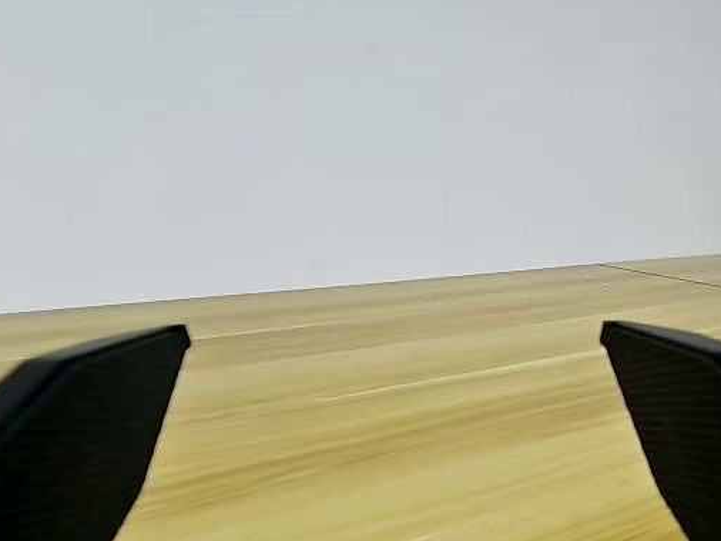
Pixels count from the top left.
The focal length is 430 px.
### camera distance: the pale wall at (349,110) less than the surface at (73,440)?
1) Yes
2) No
2

